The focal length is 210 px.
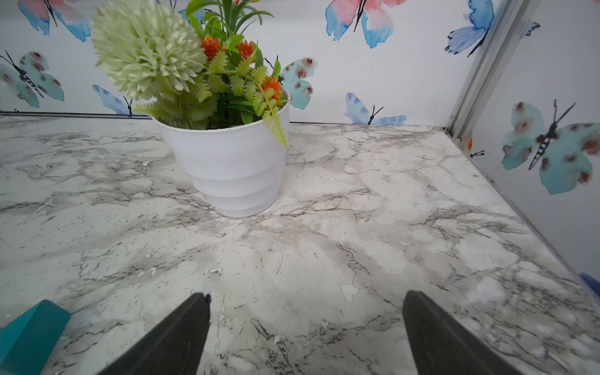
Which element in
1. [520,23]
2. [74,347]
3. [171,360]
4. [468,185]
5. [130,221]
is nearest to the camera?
[171,360]

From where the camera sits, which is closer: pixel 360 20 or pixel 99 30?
pixel 99 30

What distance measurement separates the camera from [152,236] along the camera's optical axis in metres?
0.23

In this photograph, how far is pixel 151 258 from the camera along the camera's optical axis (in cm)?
20.9

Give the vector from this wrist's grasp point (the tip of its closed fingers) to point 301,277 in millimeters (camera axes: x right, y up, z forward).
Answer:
(1, -29, 101)

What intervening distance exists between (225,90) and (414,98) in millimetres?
385

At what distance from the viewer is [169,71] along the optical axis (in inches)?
5.53

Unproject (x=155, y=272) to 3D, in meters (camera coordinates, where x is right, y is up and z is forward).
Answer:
(-0.136, -0.076, 0.198)

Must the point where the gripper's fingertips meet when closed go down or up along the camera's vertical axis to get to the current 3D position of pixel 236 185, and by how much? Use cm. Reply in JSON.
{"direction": "up", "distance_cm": 5.2}

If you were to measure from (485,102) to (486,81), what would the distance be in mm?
34

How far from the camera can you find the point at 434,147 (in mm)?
371

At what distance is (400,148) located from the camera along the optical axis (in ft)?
1.20

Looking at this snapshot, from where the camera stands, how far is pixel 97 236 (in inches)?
8.93

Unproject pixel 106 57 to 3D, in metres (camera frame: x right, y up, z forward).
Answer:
(-0.121, 0.075, 0.131)

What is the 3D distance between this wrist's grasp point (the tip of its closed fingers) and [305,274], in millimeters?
107

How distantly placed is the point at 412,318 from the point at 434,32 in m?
0.44

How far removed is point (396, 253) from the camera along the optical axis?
0.22 metres

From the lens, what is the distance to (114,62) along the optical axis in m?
0.13

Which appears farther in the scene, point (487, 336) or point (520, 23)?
point (520, 23)

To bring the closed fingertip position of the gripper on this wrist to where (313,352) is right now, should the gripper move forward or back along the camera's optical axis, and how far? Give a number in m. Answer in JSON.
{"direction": "forward", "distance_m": 0.061}

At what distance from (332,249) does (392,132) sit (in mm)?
293

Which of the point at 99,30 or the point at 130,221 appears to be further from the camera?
the point at 130,221

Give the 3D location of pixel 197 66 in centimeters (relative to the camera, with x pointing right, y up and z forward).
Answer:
(-7.4, 8.0, 15.1)

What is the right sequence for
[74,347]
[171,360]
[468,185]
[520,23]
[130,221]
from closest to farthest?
[171,360], [74,347], [130,221], [468,185], [520,23]

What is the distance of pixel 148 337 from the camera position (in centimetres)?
6.9

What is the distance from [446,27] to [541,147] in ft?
0.74

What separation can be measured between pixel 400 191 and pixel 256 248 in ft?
0.65
